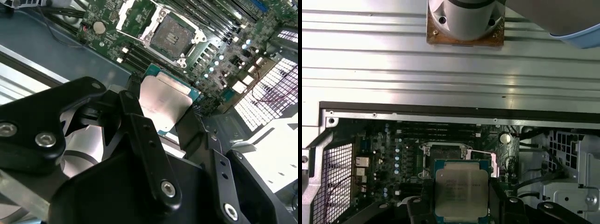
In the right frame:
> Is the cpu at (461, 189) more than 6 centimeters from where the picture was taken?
Yes.
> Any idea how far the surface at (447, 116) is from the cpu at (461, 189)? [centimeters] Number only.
8.6
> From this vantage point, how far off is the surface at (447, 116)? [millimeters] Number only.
211
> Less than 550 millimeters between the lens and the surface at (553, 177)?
Yes.
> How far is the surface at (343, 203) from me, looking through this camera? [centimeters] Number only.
29.7
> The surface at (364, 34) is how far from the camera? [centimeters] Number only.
38.4
